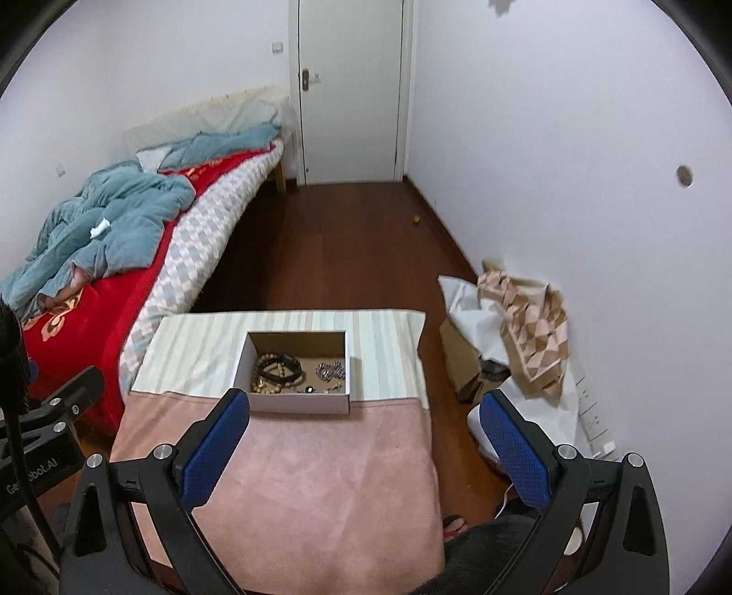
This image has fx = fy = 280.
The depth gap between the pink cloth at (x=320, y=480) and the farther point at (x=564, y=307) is 34.4 centimetres.
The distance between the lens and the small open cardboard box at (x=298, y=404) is 40.7 centimetres.
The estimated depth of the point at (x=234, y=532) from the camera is 28.2 centimetres.
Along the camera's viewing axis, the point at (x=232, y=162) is 131.8 centimetres out.
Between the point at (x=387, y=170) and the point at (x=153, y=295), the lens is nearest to the point at (x=153, y=295).
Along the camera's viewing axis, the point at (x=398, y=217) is 185.8 centimetres out.
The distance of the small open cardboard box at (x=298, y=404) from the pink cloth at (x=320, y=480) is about 12.2 centimetres.
